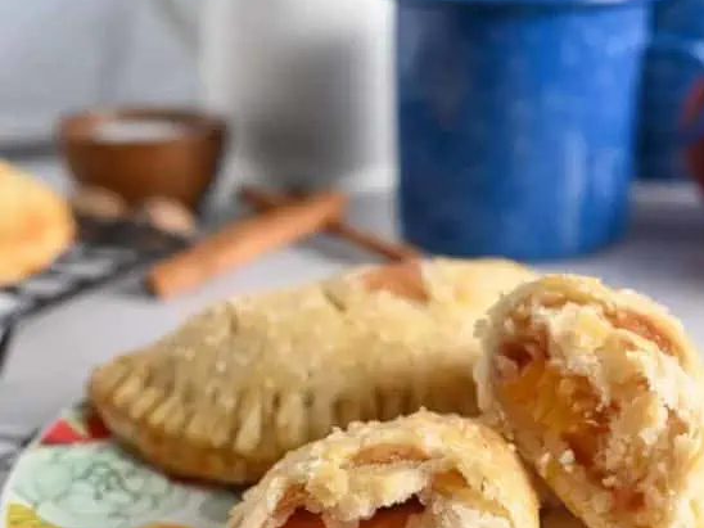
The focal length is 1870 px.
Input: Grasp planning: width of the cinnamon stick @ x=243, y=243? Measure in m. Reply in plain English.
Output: That'd be about 0.013 metres.
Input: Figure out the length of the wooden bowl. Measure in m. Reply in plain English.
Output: Roughly 0.057 metres at its longest.
